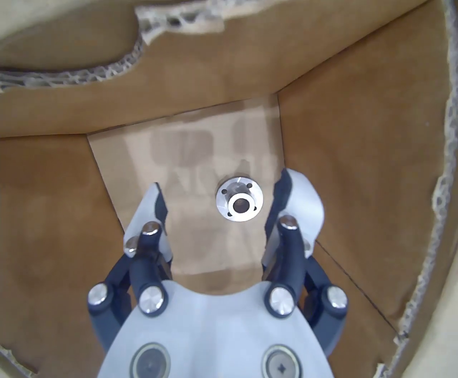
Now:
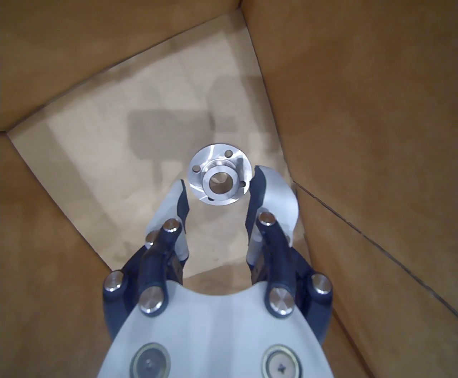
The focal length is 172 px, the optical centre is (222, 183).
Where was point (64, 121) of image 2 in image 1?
[138, 140]
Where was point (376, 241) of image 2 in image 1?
[336, 263]
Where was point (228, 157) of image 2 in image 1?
[248, 188]
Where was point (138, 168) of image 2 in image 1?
[181, 182]
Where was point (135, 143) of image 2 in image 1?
[184, 165]
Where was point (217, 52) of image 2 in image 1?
[255, 117]
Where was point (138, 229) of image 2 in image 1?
[167, 228]
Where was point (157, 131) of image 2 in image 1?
[202, 160]
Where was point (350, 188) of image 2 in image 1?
[325, 227]
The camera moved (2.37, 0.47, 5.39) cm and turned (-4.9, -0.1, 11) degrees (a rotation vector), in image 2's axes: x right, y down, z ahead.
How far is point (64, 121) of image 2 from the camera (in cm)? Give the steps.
In image 1: (138, 140)
Lens distortion: too large to triangulate
Depth by eye ~ 13.1 cm
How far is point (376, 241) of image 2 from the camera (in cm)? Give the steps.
In image 1: (336, 263)
Lens distortion: too large to triangulate
Depth by eye ~ 7.6 cm
